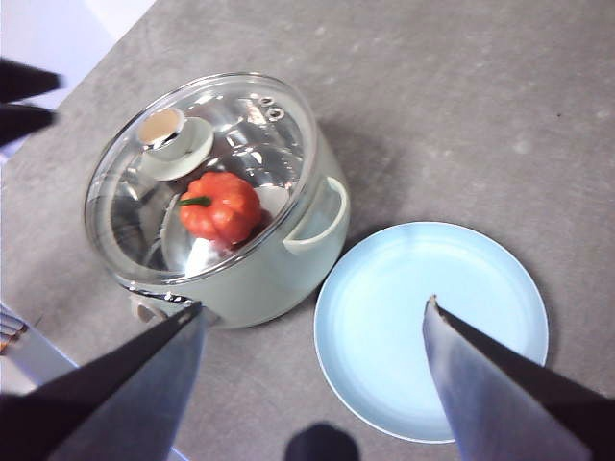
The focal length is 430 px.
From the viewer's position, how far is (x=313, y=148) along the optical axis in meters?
0.370

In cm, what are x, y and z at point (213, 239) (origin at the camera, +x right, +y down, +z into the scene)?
(-9.9, 1.0, 42.0)

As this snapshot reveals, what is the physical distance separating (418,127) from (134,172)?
1.071 ft

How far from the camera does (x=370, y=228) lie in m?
0.476

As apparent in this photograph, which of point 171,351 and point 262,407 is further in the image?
point 262,407

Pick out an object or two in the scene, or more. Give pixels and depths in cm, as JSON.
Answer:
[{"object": "pumpkin", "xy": [221, 207], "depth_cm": 41.2}, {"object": "matte blue plate", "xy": [384, 322], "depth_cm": 41.8}]

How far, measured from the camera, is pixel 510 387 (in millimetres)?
85

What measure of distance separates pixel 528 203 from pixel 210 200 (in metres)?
0.315

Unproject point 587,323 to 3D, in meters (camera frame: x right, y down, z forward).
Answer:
(0.231, 0.080, 0.368)

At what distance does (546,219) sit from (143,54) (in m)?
0.729

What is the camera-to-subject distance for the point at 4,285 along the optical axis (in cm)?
61.0

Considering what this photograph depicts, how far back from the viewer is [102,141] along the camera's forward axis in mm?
706

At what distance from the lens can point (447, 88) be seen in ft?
1.769

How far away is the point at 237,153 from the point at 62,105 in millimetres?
507

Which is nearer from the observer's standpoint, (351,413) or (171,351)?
(171,351)

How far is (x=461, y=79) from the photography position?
0.540 meters

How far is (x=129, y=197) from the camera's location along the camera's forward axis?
17.31 inches
